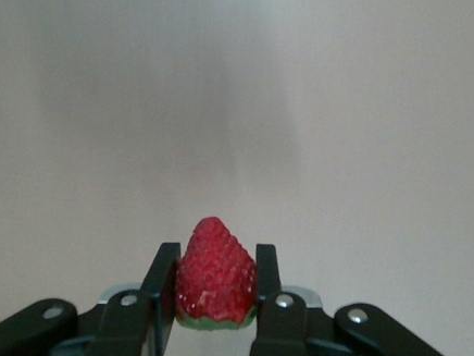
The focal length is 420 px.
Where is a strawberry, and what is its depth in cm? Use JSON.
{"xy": [215, 275], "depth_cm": 13.0}
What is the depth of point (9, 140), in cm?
24.7
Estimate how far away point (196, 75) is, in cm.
24.7
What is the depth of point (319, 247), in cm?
23.9
